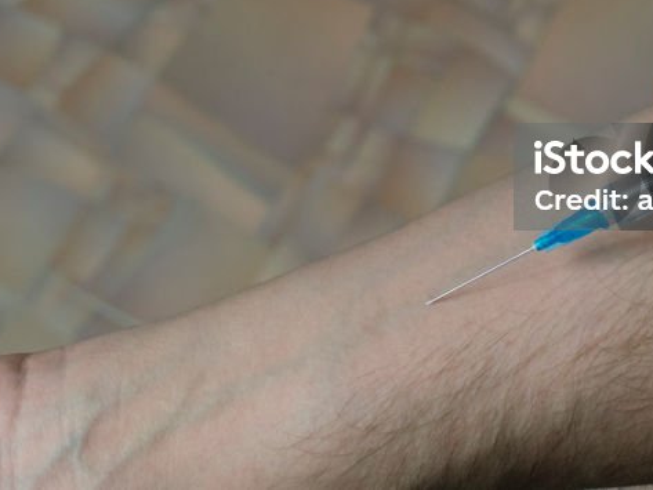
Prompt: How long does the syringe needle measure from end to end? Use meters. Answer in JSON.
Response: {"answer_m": 0.028}

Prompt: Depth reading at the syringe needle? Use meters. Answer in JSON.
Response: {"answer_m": 0.421}

